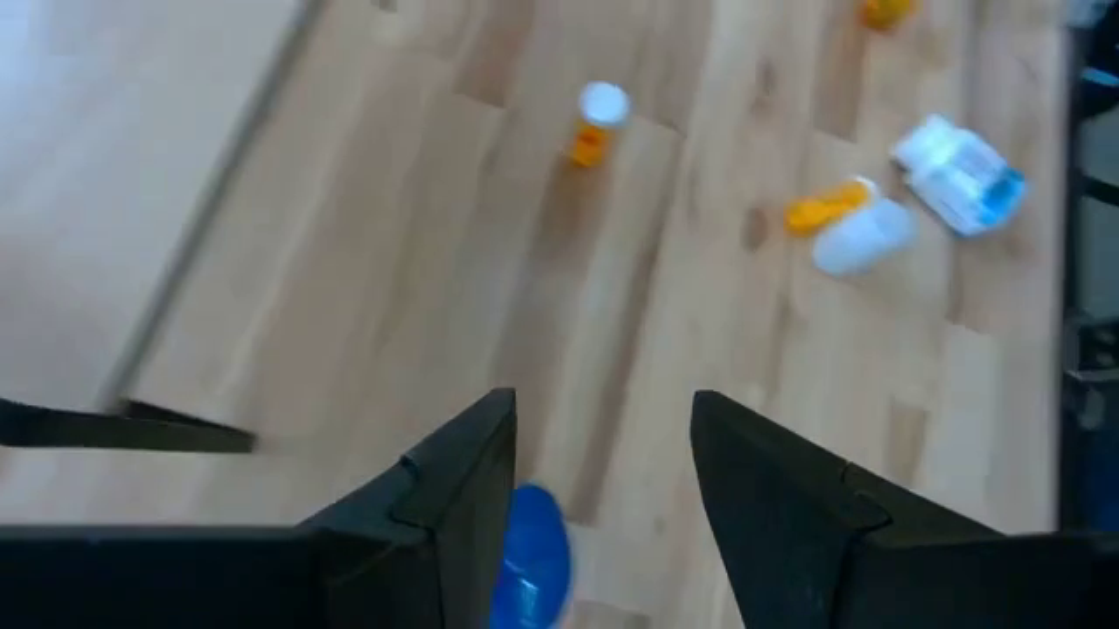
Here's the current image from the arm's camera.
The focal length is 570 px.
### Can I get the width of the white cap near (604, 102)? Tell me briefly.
Looks like 2.9 cm.

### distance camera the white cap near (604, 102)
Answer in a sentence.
Its depth is about 33.5 cm.

